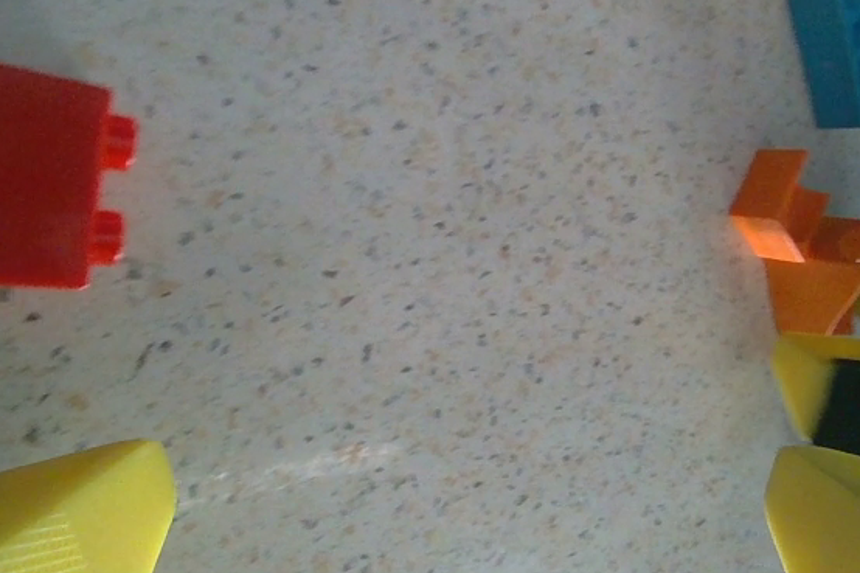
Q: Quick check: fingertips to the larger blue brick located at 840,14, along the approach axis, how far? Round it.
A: 7 in.
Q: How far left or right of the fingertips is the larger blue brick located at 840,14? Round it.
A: Right by 6 in.
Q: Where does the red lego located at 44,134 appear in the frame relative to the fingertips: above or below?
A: Above.
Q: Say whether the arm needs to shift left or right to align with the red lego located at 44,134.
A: Left.
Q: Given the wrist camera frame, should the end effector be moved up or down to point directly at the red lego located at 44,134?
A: Up.
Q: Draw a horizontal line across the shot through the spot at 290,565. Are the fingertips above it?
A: Yes.
